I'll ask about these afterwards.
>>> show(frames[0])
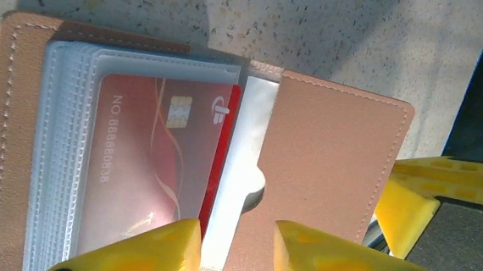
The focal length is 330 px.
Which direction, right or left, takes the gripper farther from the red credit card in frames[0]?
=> right
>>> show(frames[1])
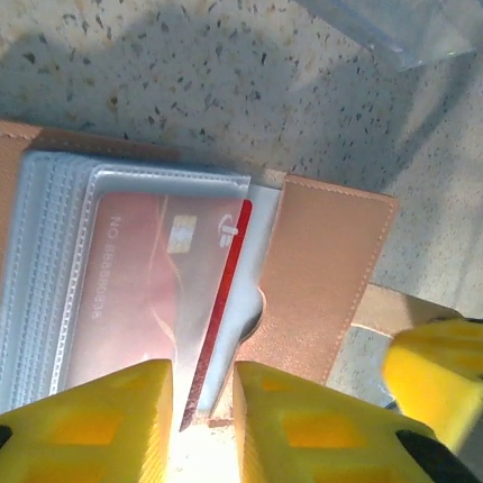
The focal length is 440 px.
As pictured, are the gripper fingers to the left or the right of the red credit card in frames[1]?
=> right
